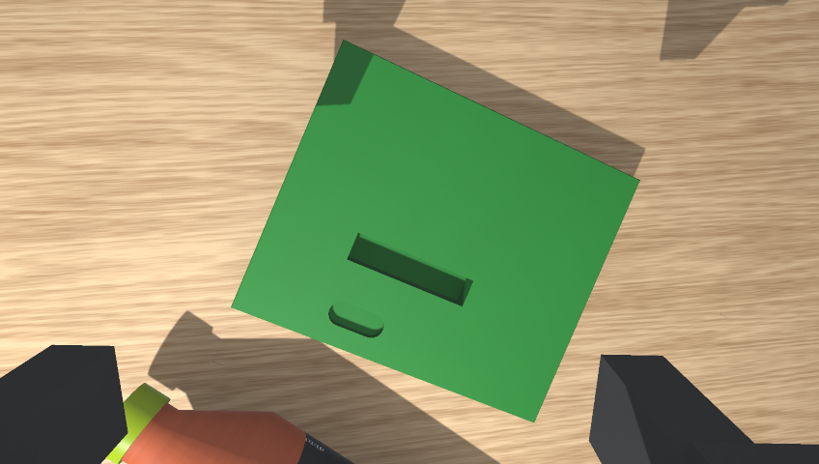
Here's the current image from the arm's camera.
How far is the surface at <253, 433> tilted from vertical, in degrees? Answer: Approx. 15 degrees.
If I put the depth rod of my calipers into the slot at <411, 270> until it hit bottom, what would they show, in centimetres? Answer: Approx. 1.3 centimeters.
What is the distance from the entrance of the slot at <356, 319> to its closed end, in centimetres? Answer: Approx. 0.4 centimeters.
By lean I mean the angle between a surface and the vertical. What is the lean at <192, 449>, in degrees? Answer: Approx. 40 degrees.
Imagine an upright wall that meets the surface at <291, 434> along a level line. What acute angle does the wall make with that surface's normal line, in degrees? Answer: Approx. 90 degrees.
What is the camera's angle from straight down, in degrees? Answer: Approx. 7 degrees.
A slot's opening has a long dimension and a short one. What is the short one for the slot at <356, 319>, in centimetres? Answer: Approx. 1.2 centimeters.
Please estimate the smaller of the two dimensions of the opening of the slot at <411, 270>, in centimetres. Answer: Approx. 1.4 centimeters.
